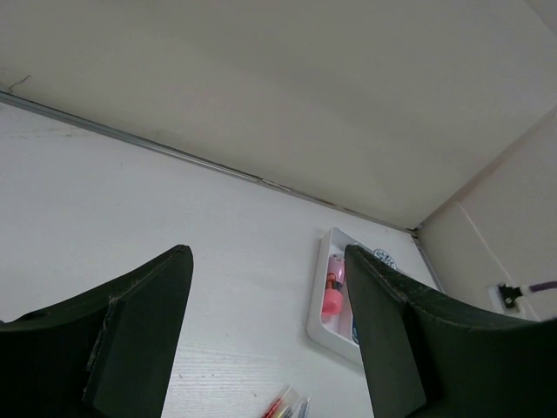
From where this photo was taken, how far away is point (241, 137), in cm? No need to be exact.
approximately 71cm

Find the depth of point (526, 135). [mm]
approximately 850mm

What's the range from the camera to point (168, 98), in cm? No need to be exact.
approximately 63cm

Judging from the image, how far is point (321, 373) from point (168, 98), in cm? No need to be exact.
approximately 55cm

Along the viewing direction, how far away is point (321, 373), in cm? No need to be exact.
approximately 54cm

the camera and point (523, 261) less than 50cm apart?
no

